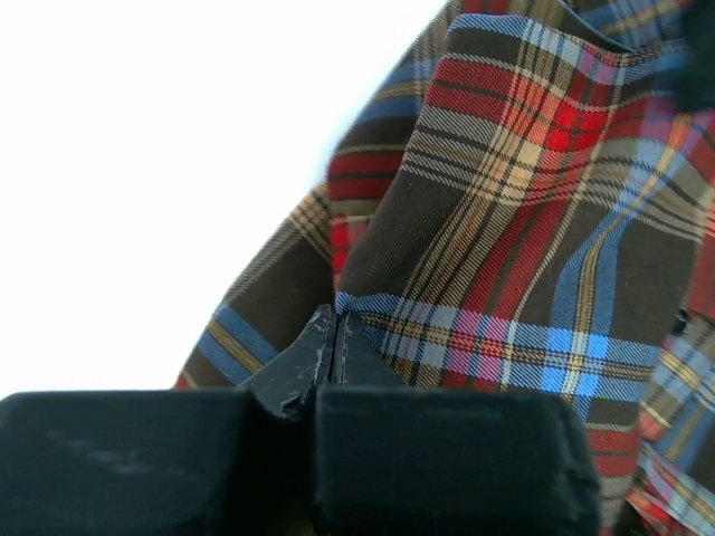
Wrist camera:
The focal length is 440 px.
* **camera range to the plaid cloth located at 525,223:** 14.7 centimetres
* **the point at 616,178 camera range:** 14.9 centimetres
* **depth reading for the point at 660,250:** 15.6 centimetres
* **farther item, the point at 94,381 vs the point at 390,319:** the point at 94,381
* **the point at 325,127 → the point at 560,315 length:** 12.2 centimetres
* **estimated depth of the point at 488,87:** 14.2 centimetres
